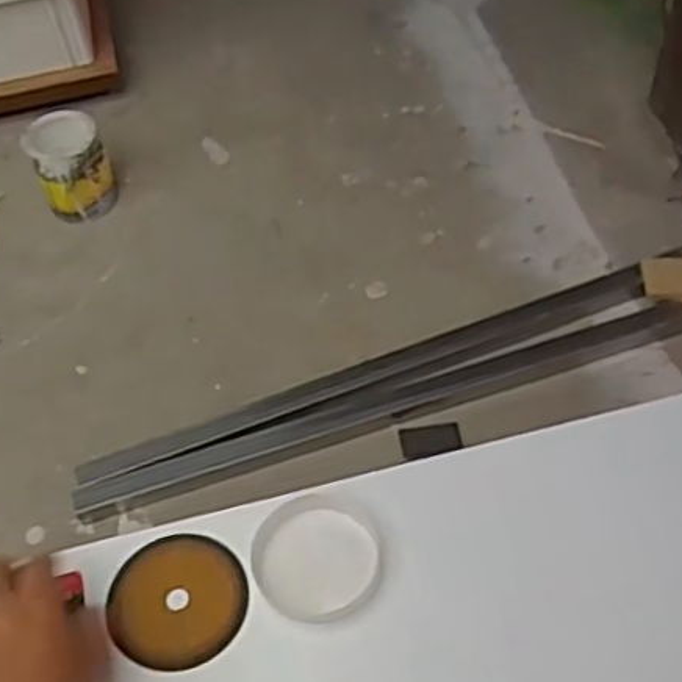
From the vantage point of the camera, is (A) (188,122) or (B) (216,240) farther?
(A) (188,122)

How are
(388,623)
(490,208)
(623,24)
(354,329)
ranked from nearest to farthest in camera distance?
(388,623), (354,329), (490,208), (623,24)

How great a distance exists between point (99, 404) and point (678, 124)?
4.291 feet

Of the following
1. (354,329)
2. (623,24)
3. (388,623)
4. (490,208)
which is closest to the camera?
(388,623)

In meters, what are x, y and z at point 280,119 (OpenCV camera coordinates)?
(-0.146, -0.535, 2.264)

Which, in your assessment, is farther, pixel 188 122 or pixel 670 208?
pixel 188 122

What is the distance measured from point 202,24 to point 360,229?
87.8 centimetres

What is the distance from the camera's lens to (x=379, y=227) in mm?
2050

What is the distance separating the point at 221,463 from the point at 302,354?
0.918 feet

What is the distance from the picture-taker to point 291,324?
1.895 m

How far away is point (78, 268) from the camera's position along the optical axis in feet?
6.699

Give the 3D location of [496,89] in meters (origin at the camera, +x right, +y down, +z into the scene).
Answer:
(0.375, -0.605, 2.274)

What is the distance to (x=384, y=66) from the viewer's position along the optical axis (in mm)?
2369

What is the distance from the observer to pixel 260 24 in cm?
249.2

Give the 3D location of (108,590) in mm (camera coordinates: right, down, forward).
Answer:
(-167, 180, 665)

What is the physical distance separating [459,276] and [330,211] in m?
0.321

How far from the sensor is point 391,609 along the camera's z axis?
653 mm

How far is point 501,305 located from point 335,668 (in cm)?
142.5

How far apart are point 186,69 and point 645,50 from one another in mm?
1138

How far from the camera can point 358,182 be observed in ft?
6.995

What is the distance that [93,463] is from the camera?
1746 mm

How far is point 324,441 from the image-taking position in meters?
1.739

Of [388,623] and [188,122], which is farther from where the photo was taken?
[188,122]
